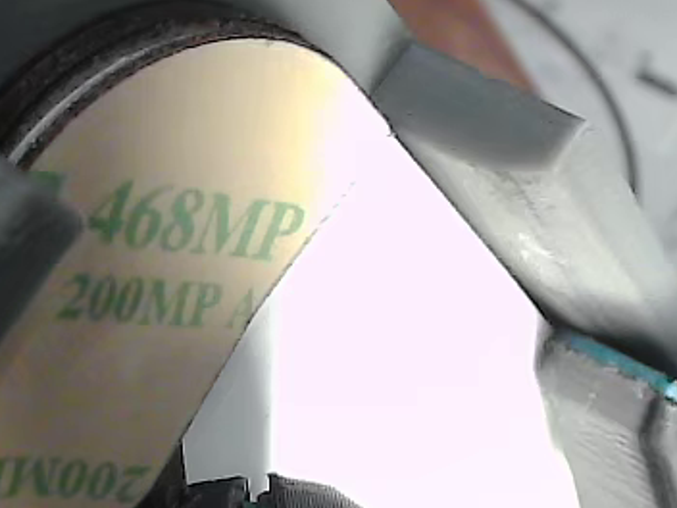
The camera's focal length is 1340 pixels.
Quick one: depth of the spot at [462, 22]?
approx. 67.7 cm
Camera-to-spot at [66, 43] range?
approx. 9.7 cm
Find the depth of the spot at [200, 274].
approx. 10.8 cm
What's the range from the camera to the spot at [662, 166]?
approx. 161.0 cm
